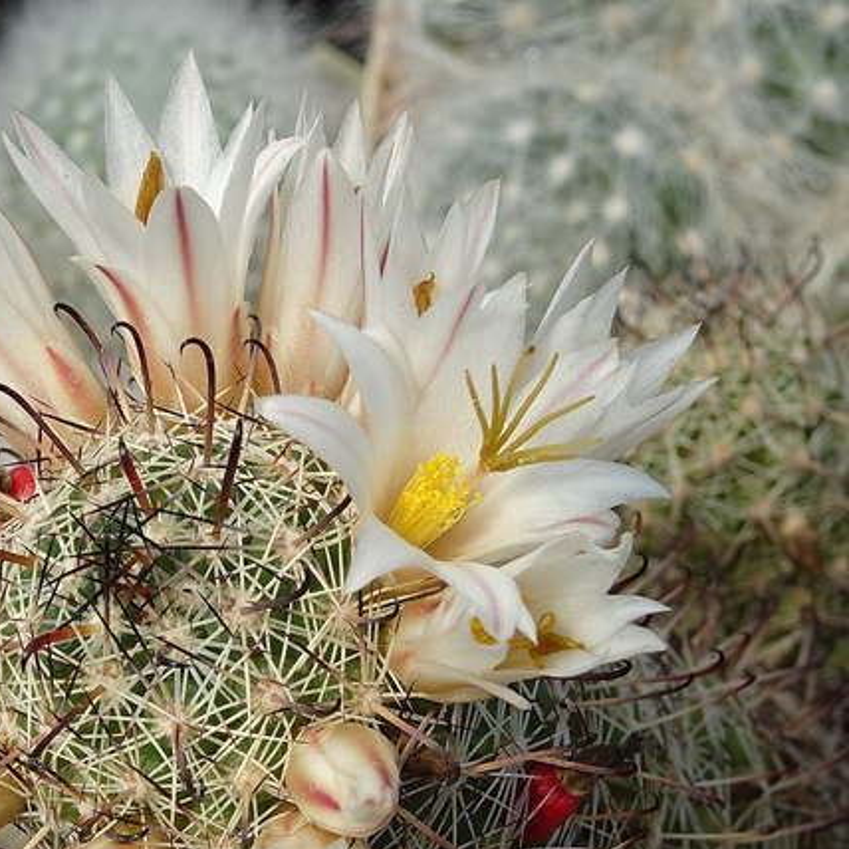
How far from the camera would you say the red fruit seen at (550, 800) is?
166 mm.
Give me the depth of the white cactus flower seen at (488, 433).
154 mm.
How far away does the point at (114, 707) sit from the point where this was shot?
156 mm.
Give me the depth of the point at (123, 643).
156 mm.
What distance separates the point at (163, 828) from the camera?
154 mm.
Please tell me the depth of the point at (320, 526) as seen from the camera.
157 mm.
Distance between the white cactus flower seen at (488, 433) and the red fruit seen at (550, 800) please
31 mm.
